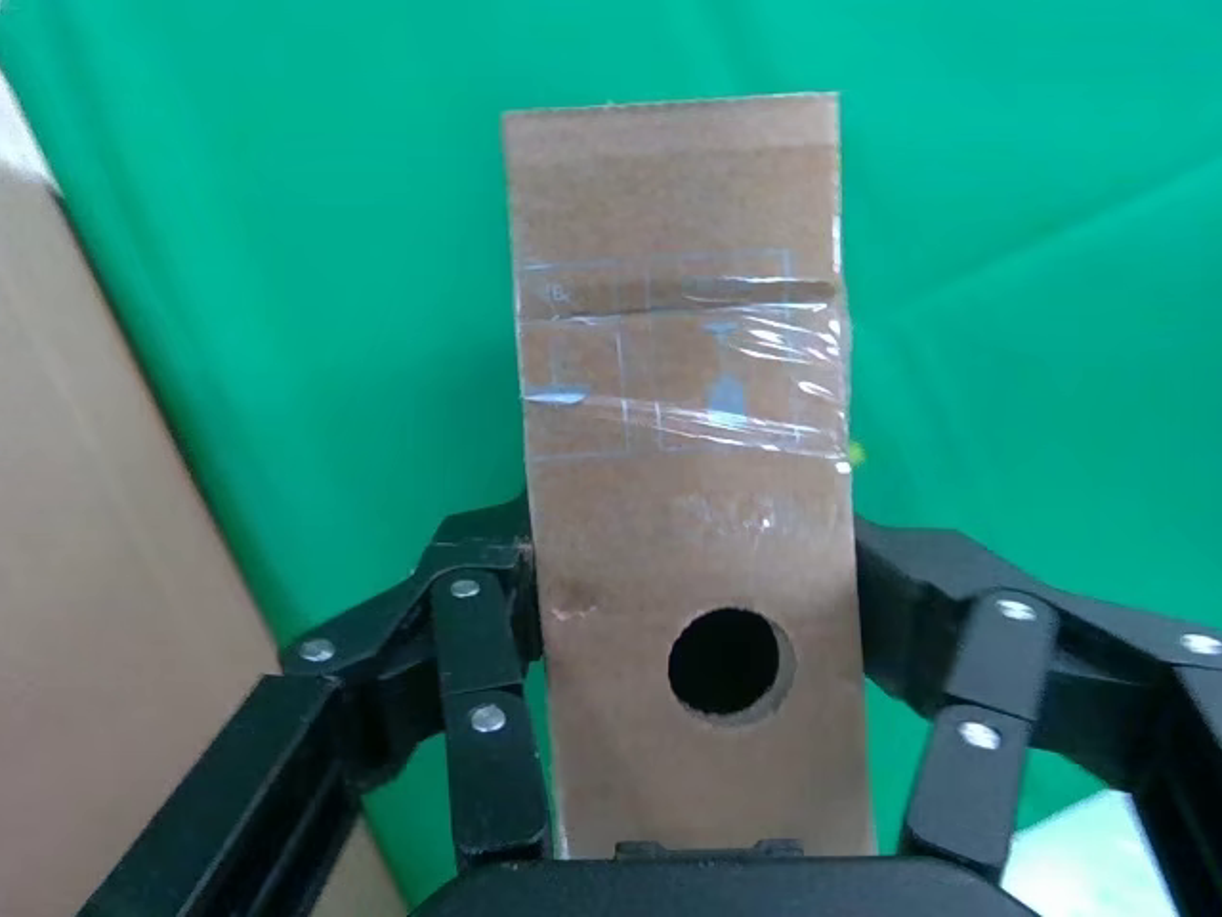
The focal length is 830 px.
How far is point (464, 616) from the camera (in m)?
0.115
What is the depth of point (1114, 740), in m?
0.110
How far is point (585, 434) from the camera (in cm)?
13.4
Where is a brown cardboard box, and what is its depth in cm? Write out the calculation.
Location: (674, 199)
Edge pixels: (529, 492), (845, 473)
Span in pixels = sqrt((845 - 529)**2 + (492 - 473)**2) = 317 px
Real span ~ 5.1 cm
Depth = focal length * real span / span in pixels = 830 * 5.1 / 317 = 13.4 cm
